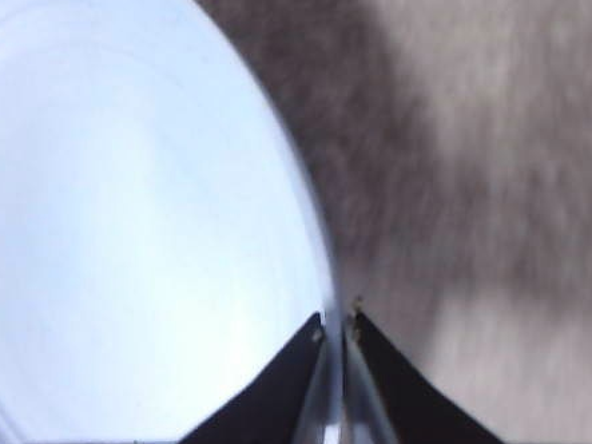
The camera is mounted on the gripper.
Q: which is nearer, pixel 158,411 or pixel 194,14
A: Pixel 194,14
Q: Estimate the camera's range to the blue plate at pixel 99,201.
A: 0.178 metres
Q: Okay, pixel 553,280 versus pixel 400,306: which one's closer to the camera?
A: Pixel 553,280
